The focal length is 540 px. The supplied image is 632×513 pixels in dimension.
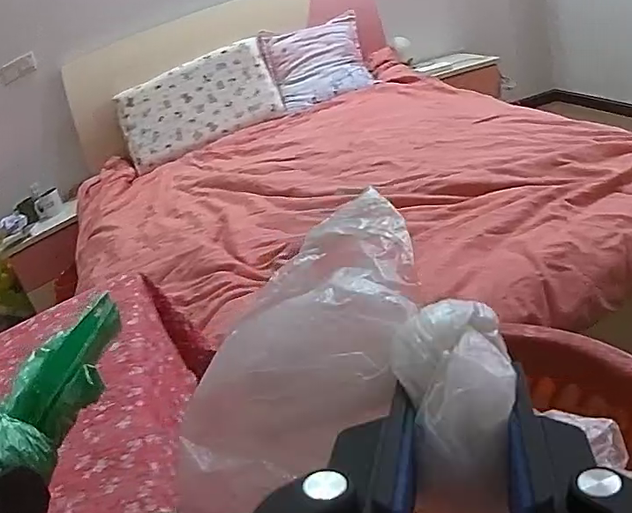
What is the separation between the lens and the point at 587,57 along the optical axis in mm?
2640

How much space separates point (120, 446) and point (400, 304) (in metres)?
0.29

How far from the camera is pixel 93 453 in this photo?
34.5 cm

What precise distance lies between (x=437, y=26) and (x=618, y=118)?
3.623ft

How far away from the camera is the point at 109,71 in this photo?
7.201 feet

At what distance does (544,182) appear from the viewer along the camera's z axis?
103.9 centimetres

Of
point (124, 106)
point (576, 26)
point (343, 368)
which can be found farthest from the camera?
point (576, 26)

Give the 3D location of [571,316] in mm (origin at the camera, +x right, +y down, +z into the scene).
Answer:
(371, 91, 731)

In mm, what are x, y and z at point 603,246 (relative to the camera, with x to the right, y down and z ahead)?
(448, -16, 769)

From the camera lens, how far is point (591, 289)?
2.415 feet

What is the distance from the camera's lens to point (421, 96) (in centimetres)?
194.1

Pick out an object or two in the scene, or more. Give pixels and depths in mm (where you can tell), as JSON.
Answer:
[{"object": "bed", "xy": [464, 177], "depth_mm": 1186}, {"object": "knotted clear white plastic bag", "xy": [455, 406]}, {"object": "green bag", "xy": [41, 406], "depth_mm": 162}]

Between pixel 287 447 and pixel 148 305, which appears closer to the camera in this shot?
pixel 287 447

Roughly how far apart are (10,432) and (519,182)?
109.1 centimetres

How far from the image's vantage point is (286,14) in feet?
7.67

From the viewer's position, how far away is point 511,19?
109.03 inches

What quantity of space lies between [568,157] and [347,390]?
117.4 cm

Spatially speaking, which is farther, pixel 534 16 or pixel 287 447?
pixel 534 16
